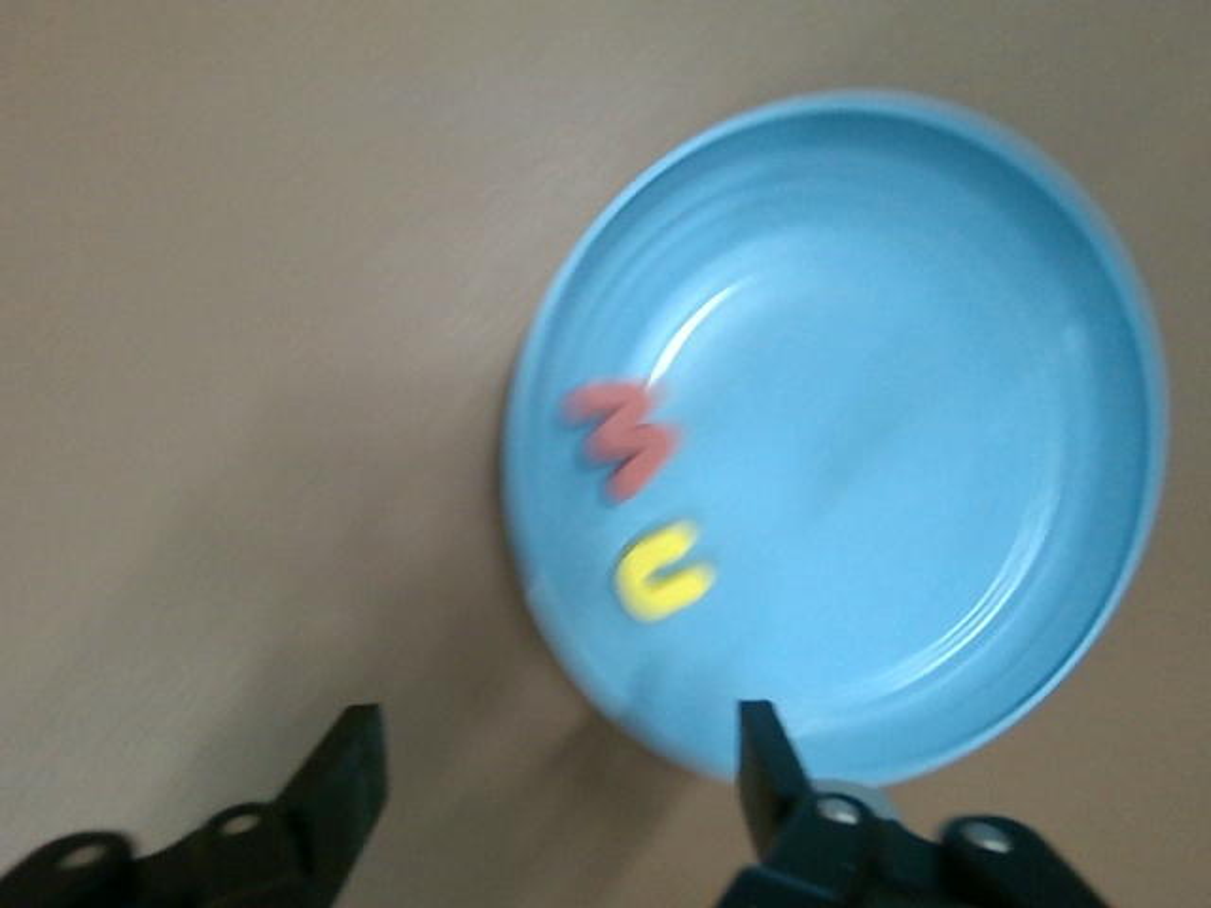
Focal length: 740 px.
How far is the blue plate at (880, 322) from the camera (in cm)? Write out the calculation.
Actual size ≈ 19.5 cm
Opposite edges: (817, 772), (852, 95)
Size in the image = √((852 − 817)² + (772 − 95)²) = 678 px
Depth = focal length × actual size / size in the image = 740 × 19.5 / 678 = 21.3 cm
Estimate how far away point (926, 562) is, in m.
0.235
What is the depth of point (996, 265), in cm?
22.4
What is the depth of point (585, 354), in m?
0.211
